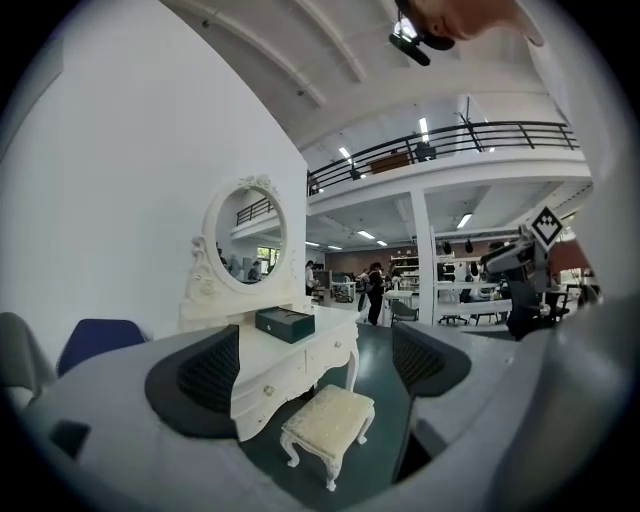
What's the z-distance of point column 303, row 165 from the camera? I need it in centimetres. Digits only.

127

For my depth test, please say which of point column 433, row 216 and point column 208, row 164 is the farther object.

point column 433, row 216

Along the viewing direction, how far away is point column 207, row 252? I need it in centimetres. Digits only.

60

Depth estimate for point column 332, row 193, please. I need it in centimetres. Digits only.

337

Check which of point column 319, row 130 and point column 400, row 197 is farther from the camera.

point column 319, row 130

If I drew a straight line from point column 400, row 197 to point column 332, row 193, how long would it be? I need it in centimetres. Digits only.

150

